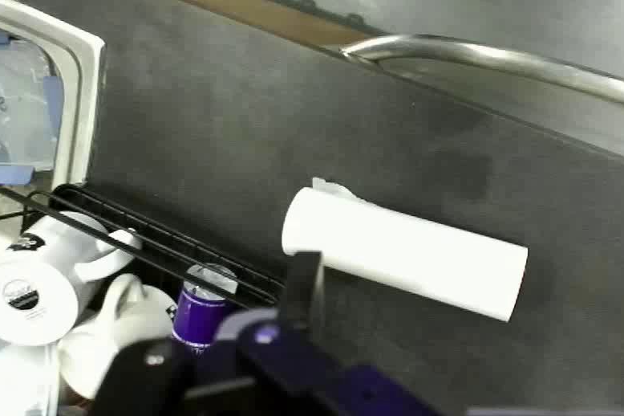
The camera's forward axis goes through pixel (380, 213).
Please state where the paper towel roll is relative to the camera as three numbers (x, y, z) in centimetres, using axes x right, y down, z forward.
(2.7, 3.4, 50.5)
